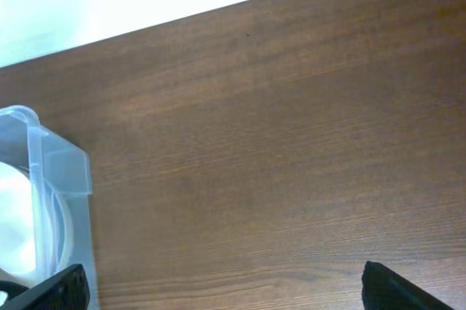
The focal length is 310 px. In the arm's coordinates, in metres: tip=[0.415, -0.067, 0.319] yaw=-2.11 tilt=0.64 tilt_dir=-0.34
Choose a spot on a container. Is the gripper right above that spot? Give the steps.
Container: at (3, 135)
Spot straight below the gripper: (253, 241)
Offset right in the picture ~ -0.310 m
Offset up in the picture ~ 0.129 m
Picture right, in the arm's axes = (cos(yaw), sin(yaw)) = (cos(-2.11), sin(-2.11)) = (-0.513, -0.858)
Picture up, in the arm's axes = (-sin(yaw), cos(yaw)) = (0.858, -0.513)
Move = offset right * picture right + offset up * picture up = -0.310 * (-0.513, -0.858) + 0.129 * (0.858, -0.513) = (0.270, 0.200) m
New position = tip + move = (0.415, -0.067) + (0.270, 0.200) = (0.685, 0.133) m
Distance to move = sqrt(0.270**2 + 0.200**2) = 0.336 m
Lined up (within 0.02 m)? 0.336 >= 0.02, so no
